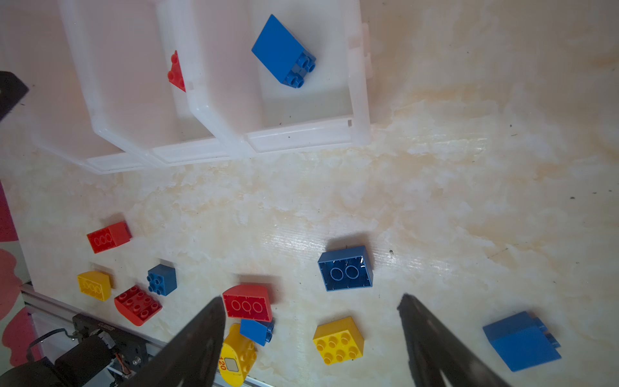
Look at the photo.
The gripper won't move. Which way, right or left in this image, does the blue brick at (345,266) have to travel to get in line with it?

left

As pictured, are the gripper fingers to the left or the right of the blue lego at (289,61)?

right

Left or right: which way does the blue brick at (345,266) travel to reach the red lego at (246,299) in this shot?

left

On screen, must the red lego at (246,299) move down or up to reach the blue lego at (289,61)?

up

Does the blue brick at (345,266) need to move down or up in the image so that it reaches the yellow lego at (338,340)?

down

